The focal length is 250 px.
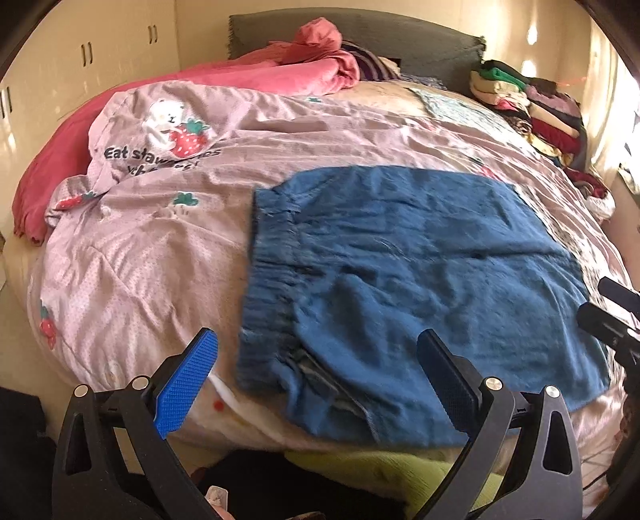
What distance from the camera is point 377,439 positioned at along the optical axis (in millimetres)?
121

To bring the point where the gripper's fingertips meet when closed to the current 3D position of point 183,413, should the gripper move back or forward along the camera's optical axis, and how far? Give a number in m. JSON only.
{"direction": "back", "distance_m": 0.062}

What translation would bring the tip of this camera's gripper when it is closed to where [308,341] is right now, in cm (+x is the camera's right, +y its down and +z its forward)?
(-0.6, 1.5, 2.2)

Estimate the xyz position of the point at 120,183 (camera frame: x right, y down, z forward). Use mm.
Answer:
(-321, -130, 287)

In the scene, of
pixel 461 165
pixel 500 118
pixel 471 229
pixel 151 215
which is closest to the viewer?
pixel 471 229

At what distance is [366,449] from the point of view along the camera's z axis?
0.12 m

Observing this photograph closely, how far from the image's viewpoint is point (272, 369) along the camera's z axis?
146 mm

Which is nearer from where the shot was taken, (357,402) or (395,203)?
(357,402)

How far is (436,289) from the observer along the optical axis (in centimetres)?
19.0

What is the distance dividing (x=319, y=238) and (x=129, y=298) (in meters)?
0.19

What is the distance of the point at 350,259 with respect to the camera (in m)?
0.20

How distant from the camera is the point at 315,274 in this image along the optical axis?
0.619ft

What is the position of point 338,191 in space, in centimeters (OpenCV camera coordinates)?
(2.3, -8.1, 26.8)

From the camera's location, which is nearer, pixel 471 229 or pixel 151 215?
pixel 471 229

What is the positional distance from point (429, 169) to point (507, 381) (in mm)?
295

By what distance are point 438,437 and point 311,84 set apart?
880mm

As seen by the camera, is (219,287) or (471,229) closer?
(219,287)

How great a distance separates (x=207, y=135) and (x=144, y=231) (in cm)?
24.1

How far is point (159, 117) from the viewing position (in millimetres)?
321

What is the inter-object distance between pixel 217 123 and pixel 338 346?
455mm

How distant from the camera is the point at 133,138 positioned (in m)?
0.29

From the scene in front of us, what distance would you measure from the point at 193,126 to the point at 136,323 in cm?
37.9

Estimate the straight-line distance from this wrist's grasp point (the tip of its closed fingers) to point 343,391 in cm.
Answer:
4.9

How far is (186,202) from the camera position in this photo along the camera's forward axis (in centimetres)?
28.2

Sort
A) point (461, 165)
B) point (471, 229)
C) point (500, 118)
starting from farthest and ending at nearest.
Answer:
point (500, 118)
point (461, 165)
point (471, 229)

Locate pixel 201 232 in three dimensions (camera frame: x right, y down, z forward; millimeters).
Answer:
(-115, -31, 223)

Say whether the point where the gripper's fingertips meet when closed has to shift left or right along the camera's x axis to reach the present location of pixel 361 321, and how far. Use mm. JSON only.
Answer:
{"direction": "right", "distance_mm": 31}
